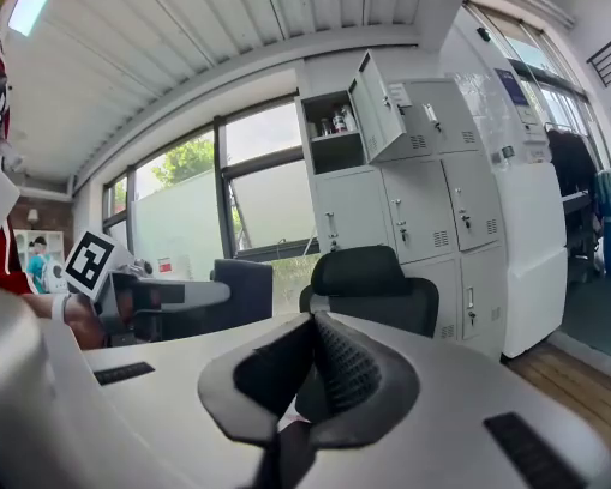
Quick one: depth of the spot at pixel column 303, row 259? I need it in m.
Somewhere near 1.598 m.
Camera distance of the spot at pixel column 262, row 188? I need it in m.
Roughly 1.668 m.
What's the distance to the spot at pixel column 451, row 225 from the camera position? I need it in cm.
About 67.5 cm from the camera.
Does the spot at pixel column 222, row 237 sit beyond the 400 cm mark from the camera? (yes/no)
no
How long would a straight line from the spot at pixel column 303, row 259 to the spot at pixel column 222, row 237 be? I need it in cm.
78.0 cm or so.
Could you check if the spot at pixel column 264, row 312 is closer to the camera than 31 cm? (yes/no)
yes
